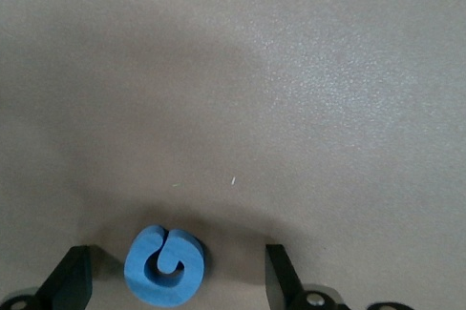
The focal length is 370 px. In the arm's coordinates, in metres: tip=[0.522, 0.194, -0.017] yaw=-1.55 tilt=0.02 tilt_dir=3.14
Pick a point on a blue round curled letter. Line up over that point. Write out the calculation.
Blue round curled letter: at (163, 266)
Where the gripper would land: (177, 257)
Offset right in the picture ≈ -0.004 m
Offset up in the picture ≈ 0.007 m (measured parallel to the ground, though from here the point appears below the landing spot)
Picture right, in the arm's axes = (cos(yaw), sin(yaw)) = (cos(-1.55), sin(-1.55)) = (0.021, -1.000)
Picture up, in the arm's axes = (-sin(yaw), cos(yaw)) = (1.000, 0.021)
Move = offset right × picture right + offset up × picture up = -0.004 × (0.021, -1.000) + 0.007 × (1.000, 0.021) = (0.007, 0.004) m
Goal = tip + move = (0.522, 0.194) + (0.007, 0.004) = (0.529, 0.198) m
Distance to move = √(0.007² + 0.004²) = 0.008 m
Lined up before the move (within 0.02 m)? 0.008 < 0.02, so yes
